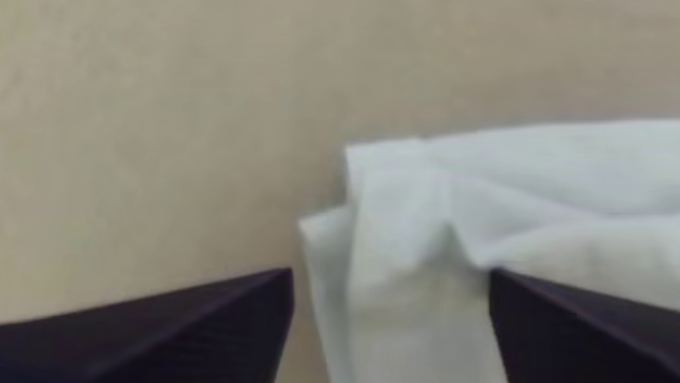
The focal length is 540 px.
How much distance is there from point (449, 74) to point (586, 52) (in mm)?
49

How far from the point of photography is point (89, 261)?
0.157 metres

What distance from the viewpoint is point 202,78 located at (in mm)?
168

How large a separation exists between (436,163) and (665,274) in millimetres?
70

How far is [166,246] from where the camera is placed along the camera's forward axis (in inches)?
6.18

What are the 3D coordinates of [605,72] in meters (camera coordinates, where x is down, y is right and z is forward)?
(-0.038, 0.088, 0.160)

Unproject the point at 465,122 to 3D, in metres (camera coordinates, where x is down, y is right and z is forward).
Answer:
(-0.021, 0.038, 0.159)

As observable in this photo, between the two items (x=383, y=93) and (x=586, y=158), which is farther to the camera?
(x=383, y=93)

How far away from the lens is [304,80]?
165 millimetres

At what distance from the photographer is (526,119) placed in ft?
0.519

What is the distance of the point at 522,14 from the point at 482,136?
0.054 m

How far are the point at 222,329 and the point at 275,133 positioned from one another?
0.092 meters

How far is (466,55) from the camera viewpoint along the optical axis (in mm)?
164

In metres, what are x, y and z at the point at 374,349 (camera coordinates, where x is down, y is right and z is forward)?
(0.041, 0.008, 0.136)

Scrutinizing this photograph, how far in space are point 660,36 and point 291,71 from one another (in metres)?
0.130

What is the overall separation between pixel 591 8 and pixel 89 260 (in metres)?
0.187

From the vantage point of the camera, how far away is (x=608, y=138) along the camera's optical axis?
135 millimetres

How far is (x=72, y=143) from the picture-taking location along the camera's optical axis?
0.166 meters

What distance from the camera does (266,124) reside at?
0.163 m

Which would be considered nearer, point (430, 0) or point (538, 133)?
point (538, 133)

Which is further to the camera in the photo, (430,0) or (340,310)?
(430,0)
